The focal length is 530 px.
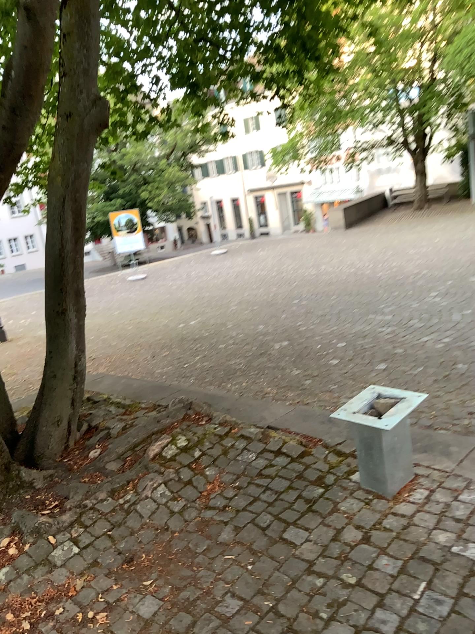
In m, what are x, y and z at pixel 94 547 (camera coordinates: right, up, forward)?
(-0.66, -1.06, 2.40)

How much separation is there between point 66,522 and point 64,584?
0.37m

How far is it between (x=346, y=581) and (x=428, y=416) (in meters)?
1.82

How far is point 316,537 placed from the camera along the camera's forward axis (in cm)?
222

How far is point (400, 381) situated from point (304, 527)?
2.26m

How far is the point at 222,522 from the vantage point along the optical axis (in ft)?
7.99

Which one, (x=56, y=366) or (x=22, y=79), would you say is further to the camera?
(x=56, y=366)

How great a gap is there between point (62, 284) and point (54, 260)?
16 cm

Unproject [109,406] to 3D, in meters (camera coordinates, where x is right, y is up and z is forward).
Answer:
(-0.95, -0.66, 3.85)

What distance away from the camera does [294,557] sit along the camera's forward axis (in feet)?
7.02

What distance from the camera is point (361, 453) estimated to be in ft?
8.12

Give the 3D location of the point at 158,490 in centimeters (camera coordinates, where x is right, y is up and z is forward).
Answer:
(-41, -90, 272)

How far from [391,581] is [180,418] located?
1781mm

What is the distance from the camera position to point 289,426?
10.8 ft

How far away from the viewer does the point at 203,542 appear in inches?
92.0

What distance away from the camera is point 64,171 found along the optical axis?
10.4 ft

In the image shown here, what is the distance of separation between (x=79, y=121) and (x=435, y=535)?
9.27ft

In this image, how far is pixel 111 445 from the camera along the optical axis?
3215mm

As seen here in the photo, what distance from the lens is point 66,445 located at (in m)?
3.30
